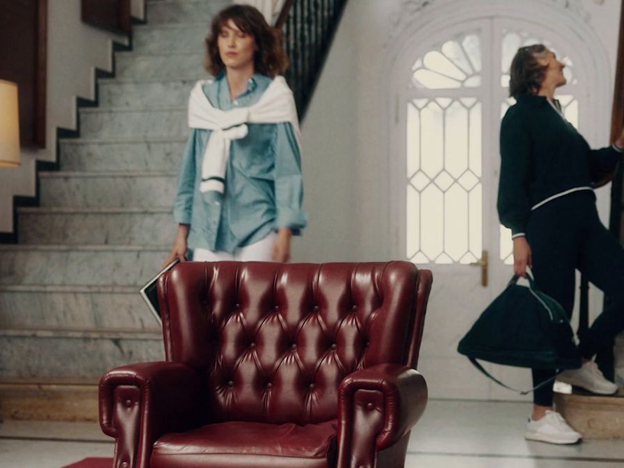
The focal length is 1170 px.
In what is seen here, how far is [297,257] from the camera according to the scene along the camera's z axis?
648cm

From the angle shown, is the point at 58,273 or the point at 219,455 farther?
the point at 58,273

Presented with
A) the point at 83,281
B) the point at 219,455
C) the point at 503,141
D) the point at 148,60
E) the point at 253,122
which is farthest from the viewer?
the point at 148,60

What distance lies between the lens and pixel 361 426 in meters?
2.84

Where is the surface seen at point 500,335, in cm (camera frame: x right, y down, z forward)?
(76, 41, 477)

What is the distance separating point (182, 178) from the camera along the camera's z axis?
13.6 feet

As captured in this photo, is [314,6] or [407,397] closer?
[407,397]

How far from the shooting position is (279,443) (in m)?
2.88

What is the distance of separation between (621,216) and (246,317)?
3.10 meters

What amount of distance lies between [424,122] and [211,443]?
4757mm

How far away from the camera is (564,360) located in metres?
4.78

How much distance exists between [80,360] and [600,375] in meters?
2.49

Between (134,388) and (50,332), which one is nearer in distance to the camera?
(134,388)

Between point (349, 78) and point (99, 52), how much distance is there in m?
1.70

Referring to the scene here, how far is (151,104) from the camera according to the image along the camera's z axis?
7418 mm

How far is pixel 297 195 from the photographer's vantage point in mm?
3940

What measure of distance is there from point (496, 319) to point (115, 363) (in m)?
1.97

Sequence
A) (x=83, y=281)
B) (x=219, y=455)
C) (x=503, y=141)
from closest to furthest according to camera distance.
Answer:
(x=219, y=455) < (x=503, y=141) < (x=83, y=281)

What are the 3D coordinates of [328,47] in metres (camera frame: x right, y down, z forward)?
(0.10, -1.12, 7.09)

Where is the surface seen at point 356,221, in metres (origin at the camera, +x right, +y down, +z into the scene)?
(0.28, -0.08, 7.45)

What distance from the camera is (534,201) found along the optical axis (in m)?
4.96

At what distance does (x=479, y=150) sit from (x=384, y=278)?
4126 millimetres

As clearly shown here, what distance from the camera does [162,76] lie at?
772cm
